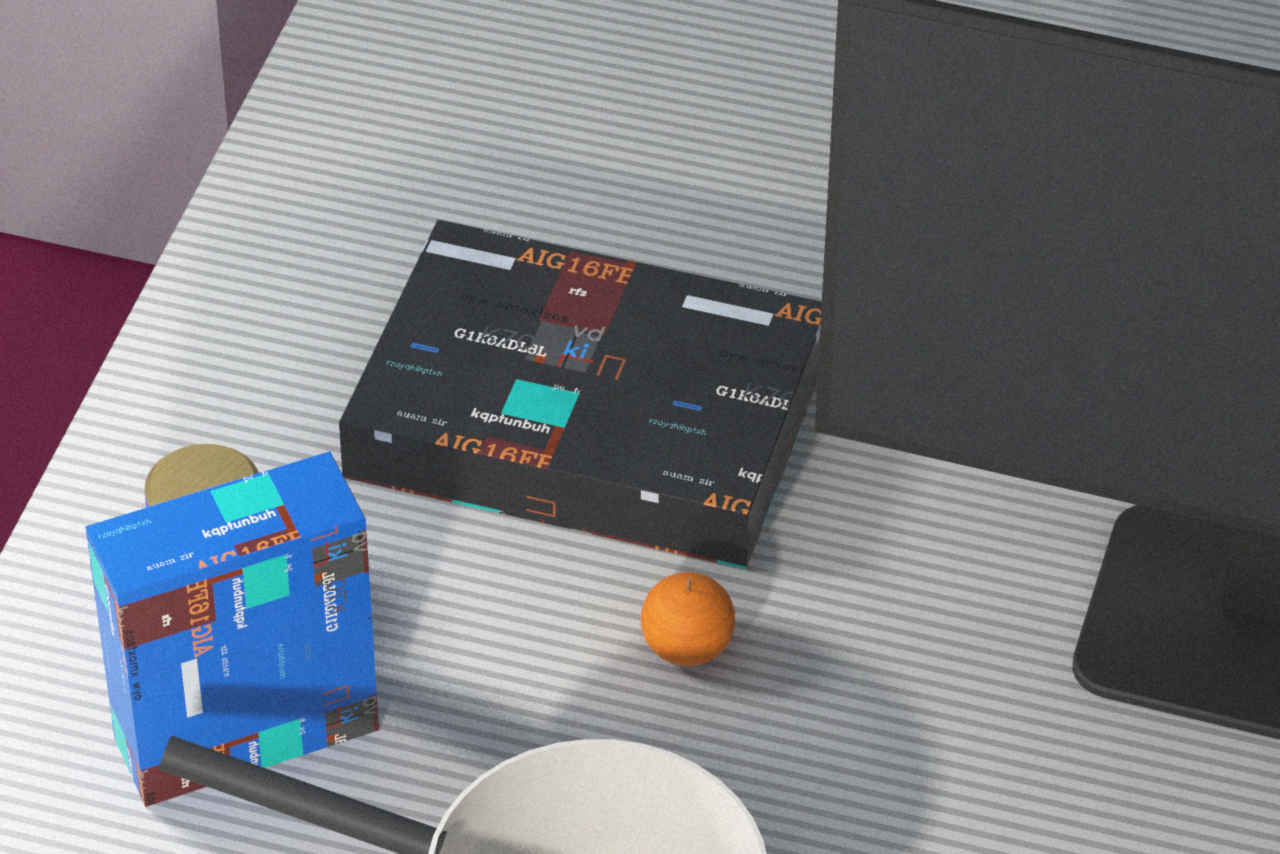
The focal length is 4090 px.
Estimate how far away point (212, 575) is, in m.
2.432
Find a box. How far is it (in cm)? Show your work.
Position in the image: (237, 621)
Edge pixels: (105, 669), (369, 588)
Apparent size = √((369 − 105)² + (669 − 588)²) = 276 px
True size ≈ 17.0 cm
Distance from the camera = focal length × true size ÷ apparent size = 4090 × 17.0 ÷ 276 = 251.9 cm
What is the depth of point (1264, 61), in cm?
304.8
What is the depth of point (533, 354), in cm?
275.4
